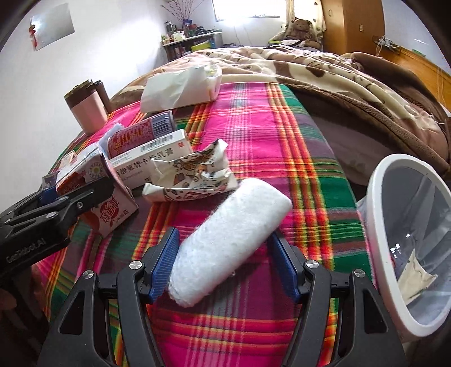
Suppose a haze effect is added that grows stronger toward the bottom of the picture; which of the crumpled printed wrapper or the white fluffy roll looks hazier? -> the white fluffy roll
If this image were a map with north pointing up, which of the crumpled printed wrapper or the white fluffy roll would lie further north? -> the crumpled printed wrapper
